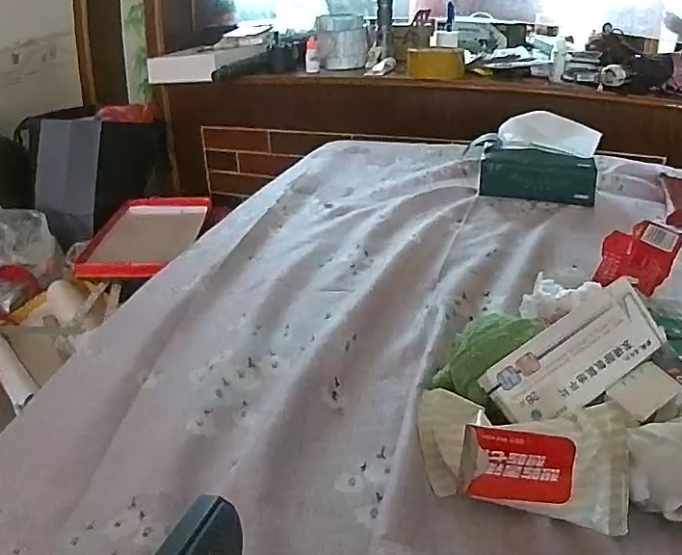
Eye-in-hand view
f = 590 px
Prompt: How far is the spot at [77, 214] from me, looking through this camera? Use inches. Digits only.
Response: 46

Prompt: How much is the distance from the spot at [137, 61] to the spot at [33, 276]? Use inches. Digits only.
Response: 28

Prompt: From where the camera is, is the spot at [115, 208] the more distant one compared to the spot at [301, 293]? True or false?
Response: true

